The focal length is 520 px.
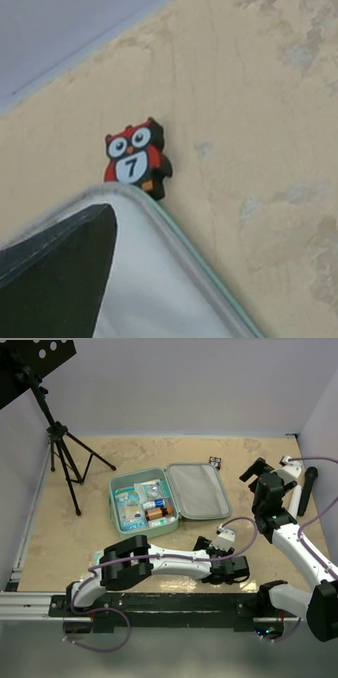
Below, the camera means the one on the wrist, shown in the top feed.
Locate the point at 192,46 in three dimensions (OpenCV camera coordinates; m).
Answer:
(0.022, -0.113, 0.478)

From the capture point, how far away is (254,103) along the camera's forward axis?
417 millimetres

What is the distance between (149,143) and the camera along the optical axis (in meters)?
0.431

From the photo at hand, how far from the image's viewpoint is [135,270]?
0.371 metres

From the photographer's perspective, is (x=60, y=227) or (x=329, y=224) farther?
(x=329, y=224)

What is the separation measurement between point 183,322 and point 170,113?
0.618ft

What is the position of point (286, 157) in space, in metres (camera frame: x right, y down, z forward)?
(0.088, -0.008, 0.382)

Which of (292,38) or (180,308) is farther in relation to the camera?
(292,38)

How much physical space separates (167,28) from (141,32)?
3.0 centimetres

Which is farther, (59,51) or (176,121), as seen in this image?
(59,51)

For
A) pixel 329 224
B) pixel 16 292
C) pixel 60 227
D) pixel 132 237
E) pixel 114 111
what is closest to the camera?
pixel 16 292

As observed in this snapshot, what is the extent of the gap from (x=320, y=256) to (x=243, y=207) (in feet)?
0.234

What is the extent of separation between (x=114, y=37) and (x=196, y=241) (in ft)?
0.816

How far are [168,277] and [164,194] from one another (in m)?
0.081

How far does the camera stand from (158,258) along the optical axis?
14.73 inches

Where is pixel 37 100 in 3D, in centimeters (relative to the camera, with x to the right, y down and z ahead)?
(-13.2, -7.1, 55.7)

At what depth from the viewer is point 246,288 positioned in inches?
14.07

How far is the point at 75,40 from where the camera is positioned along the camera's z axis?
0.565 meters

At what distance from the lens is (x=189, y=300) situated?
1.155 ft

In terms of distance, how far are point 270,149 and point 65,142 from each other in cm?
21.1

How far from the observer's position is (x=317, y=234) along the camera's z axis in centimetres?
34.6

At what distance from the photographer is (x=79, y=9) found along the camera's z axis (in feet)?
1.791

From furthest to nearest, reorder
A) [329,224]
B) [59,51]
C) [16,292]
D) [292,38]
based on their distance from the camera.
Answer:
[59,51]
[292,38]
[329,224]
[16,292]
